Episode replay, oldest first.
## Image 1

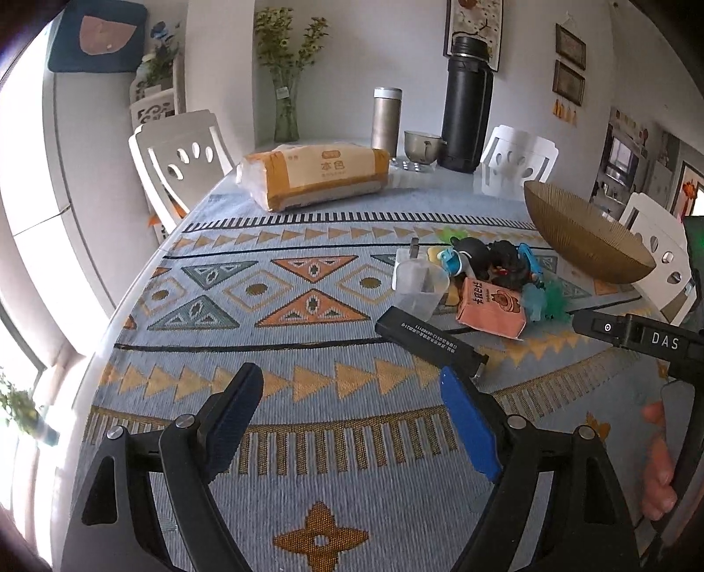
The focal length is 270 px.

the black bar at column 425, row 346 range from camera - 0.171 meters
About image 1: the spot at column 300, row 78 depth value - 0.727 meters
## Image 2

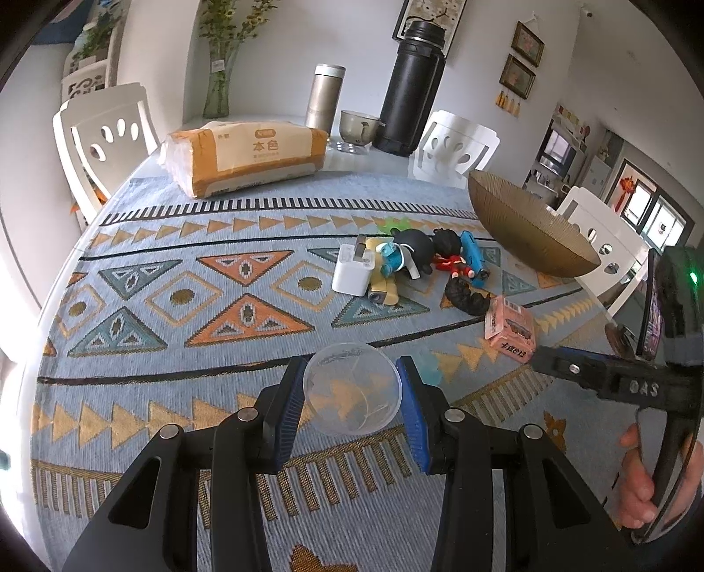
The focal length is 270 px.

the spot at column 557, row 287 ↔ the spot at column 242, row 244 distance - 0.424 meters
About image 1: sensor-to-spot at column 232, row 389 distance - 0.089 meters
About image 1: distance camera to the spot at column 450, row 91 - 0.506 meters
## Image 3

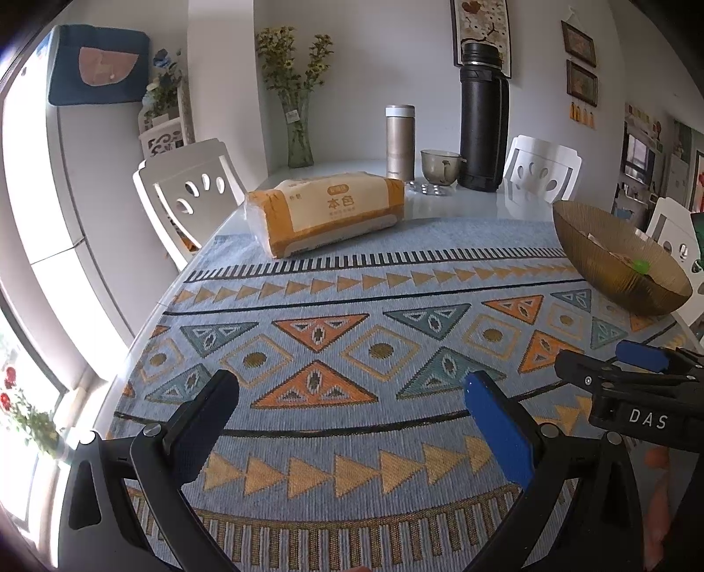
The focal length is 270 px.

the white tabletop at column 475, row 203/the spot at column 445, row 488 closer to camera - the spot at column 445, row 488
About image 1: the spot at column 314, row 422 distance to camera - 0.139 meters
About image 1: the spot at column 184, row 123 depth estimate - 0.498 meters
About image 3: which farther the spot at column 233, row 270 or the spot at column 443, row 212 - the spot at column 443, row 212
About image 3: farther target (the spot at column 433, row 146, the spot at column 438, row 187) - the spot at column 433, row 146
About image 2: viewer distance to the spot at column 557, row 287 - 0.323 meters
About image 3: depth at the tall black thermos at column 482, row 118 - 0.460 meters
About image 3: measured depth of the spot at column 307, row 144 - 0.837 meters
